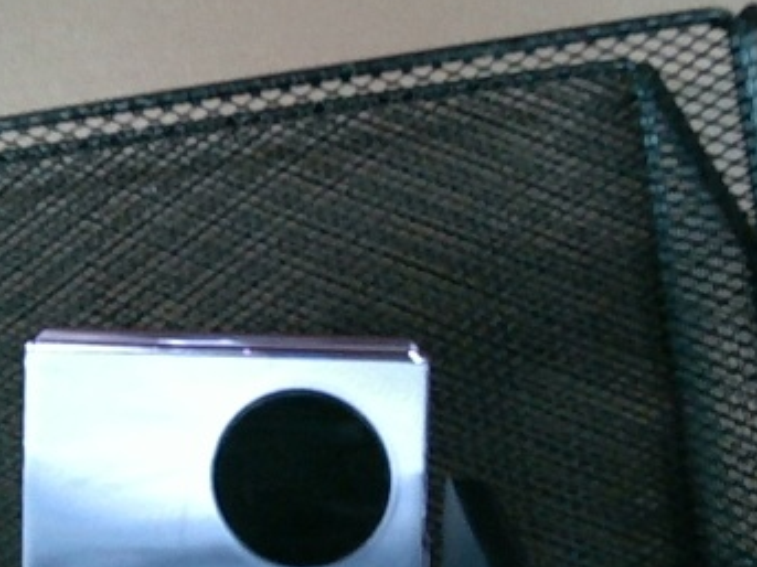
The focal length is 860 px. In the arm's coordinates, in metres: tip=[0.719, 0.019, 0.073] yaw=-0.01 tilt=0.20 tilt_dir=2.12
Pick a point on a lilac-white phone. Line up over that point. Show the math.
Lilac-white phone: pixel (219, 541)
Spot straight below the gripper: (201, 499)
Gap right in the image ≈ 0.005 m
Gap up in the image ≈ -0.002 m
Image right, in the arm's axes = (cos(yaw), sin(yaw)) = (cos(-0.01), sin(-0.01)) = (1.000, -0.010)
Image up, in the arm's axes = (-sin(yaw), cos(yaw)) = (0.010, 1.000)
Move = gap right × image right + gap up × image up = 0.005 × (1.000, -0.010) + (-0.002) × (0.010, 1.000) = (0.005, -0.002) m
Target = tip + move = (0.719, 0.019) + (0.005, -0.002) = (0.724, 0.017) m
Length of the move = √(0.005² + (-0.002)²) = 0.005 m
Already lined up (within 0.02 m)? 0.005 < 0.02, so yes
